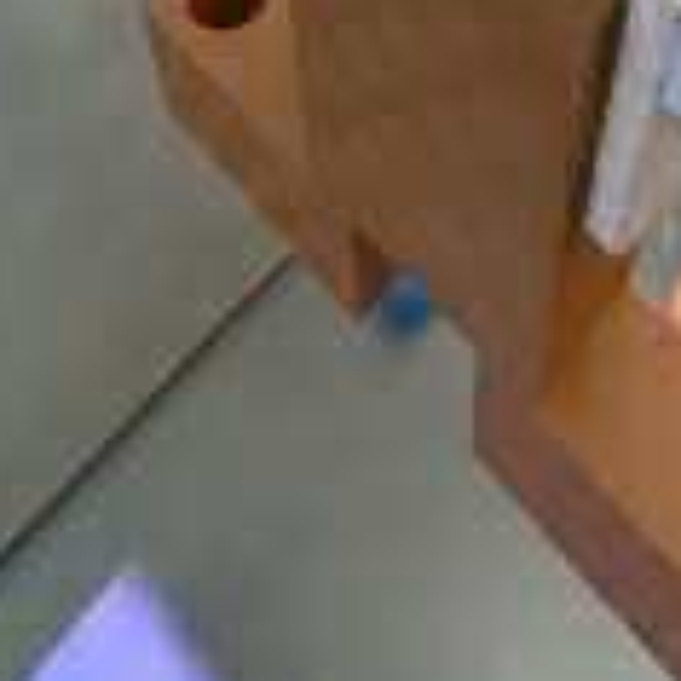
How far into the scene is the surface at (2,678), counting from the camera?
40.7cm
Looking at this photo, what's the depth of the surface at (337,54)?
16.6cm
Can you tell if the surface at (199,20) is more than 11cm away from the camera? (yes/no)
yes
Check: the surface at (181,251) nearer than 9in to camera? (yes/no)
no
